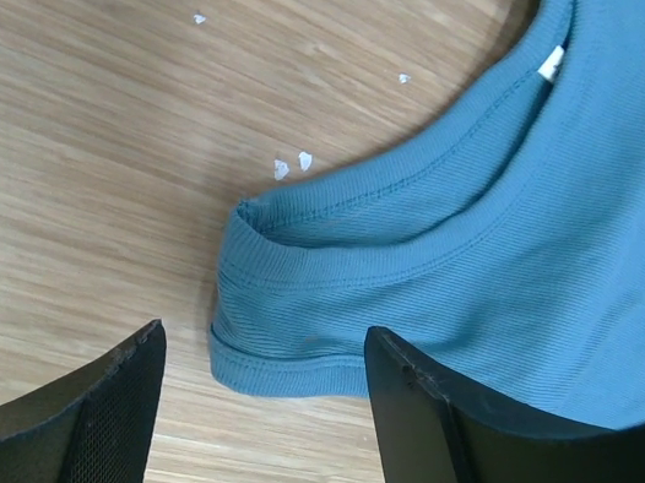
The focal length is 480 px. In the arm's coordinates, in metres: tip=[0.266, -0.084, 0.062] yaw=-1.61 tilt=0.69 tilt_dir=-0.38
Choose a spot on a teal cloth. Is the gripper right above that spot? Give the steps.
Teal cloth: pixel (503, 238)
Spot straight below the gripper: (245, 306)
Offset right in the image: about 0.124 m
Offset up in the image: about 0.019 m
Image right, in the arm's axes = (cos(yaw), sin(yaw)) = (cos(-1.61), sin(-1.61)) = (-0.039, -0.999)
Image up, in the arm's axes = (-sin(yaw), cos(yaw)) = (0.999, -0.039)
Move = offset right * image right + offset up * image up = 0.124 * (-0.039, -0.999) + 0.019 * (0.999, -0.039) = (0.014, -0.125) m
New position = tip + move = (0.266, -0.084) + (0.014, -0.125) = (0.280, -0.209) m
Length of the move = sqrt(0.014^2 + (-0.125)^2) = 0.126 m
Lined up (within 0.02 m)? 0.126 >= 0.02, so no
